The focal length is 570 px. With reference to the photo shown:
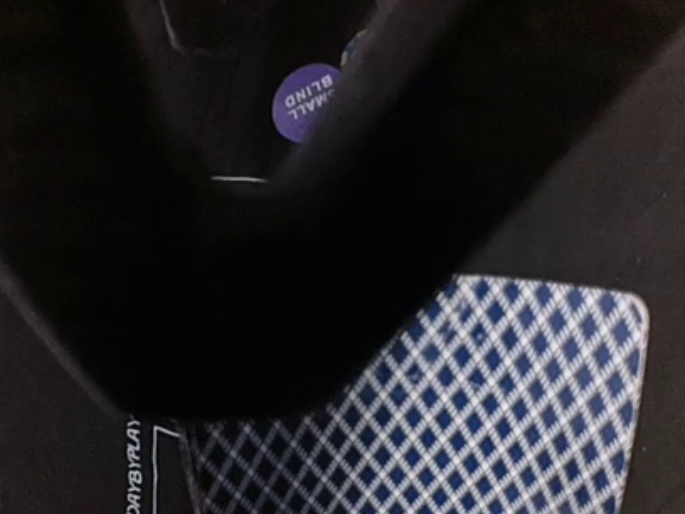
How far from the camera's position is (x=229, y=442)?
7.2 centimetres

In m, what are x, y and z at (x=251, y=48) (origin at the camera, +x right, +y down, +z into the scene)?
(-0.057, -0.127, 0.333)

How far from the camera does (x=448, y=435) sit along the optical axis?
66 mm

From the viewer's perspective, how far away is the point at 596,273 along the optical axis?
24.0cm

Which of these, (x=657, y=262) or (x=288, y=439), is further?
(x=657, y=262)

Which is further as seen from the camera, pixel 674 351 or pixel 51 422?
pixel 51 422

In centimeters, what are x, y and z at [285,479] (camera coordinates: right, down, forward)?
(-0.8, 2.9, 7.2)

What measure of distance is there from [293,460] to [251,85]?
293 mm

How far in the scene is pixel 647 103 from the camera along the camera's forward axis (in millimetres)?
236

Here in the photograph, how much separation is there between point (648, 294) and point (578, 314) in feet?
0.654

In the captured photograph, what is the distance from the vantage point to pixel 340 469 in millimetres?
70

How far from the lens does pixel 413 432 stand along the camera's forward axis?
6.7 centimetres

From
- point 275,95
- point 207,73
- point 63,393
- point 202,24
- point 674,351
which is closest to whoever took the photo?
point 202,24

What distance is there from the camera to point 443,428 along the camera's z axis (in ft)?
0.216

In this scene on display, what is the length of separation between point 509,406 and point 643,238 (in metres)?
0.205

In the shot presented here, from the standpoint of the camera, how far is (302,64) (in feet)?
1.040

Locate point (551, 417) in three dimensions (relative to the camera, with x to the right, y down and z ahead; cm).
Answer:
(2.4, 1.9, 6.2)

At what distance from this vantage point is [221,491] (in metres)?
0.072

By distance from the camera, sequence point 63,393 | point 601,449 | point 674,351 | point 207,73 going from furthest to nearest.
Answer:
point 63,393, point 207,73, point 674,351, point 601,449

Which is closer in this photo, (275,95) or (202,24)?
(202,24)
